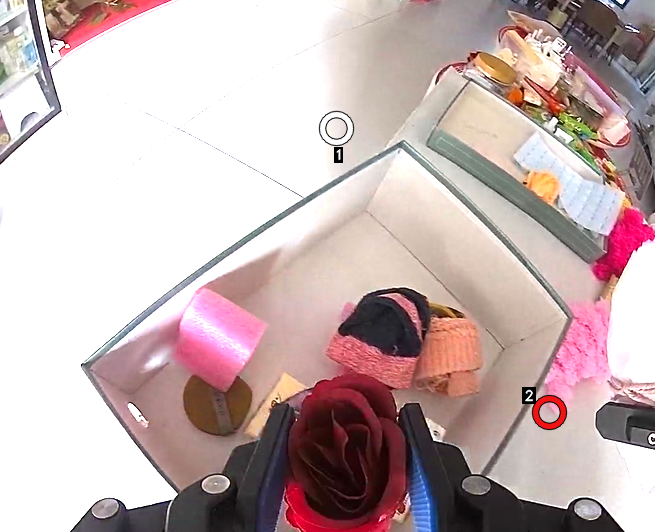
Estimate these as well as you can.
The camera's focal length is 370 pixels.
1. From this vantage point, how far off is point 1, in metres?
Around 1.245 m.
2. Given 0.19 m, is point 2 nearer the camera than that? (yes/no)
no
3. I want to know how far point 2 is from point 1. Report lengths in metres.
That's roughly 1.141 m.
